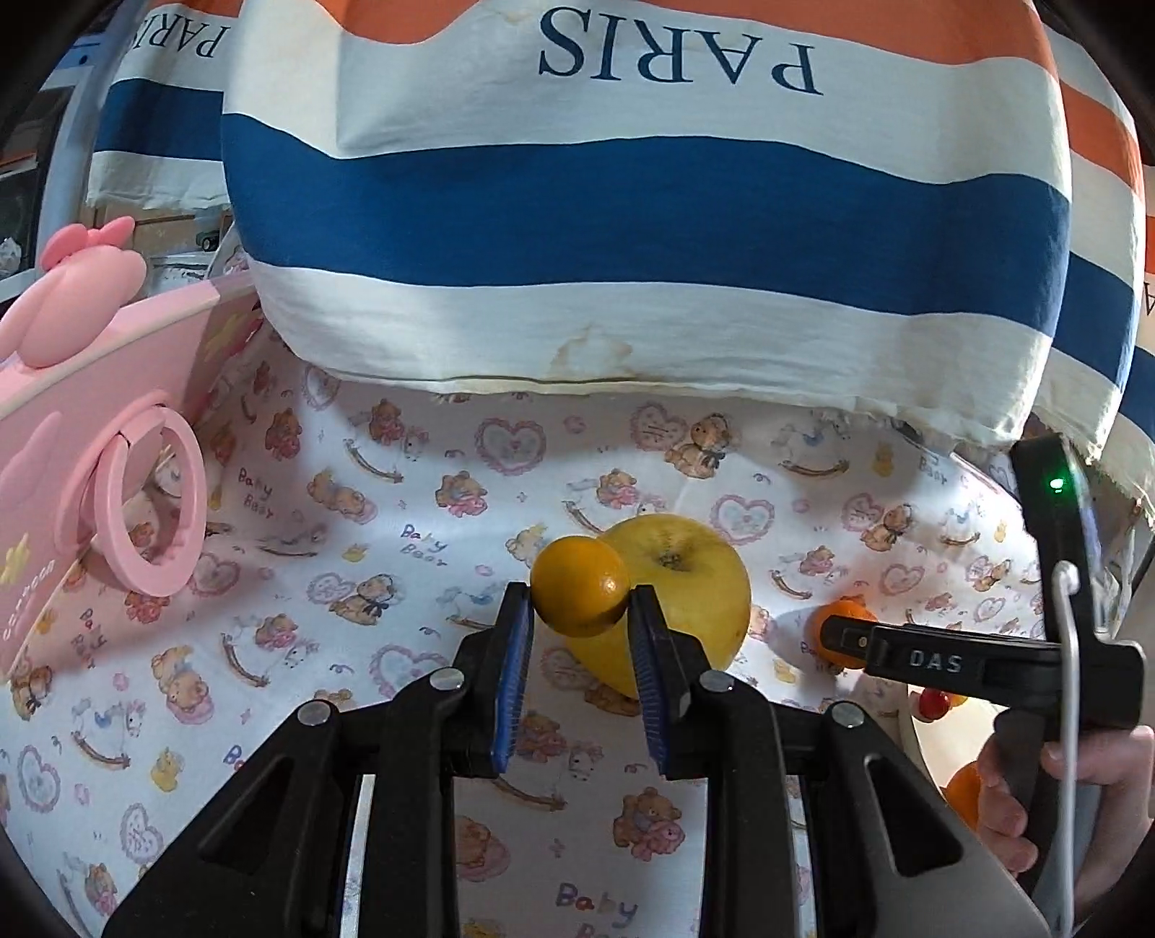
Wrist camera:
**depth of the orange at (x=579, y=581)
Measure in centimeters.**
11.2 centimeters

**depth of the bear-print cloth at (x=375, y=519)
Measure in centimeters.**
24.9 centimeters

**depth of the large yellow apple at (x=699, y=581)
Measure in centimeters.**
16.6 centimeters

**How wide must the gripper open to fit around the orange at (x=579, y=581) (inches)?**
1.1 inches

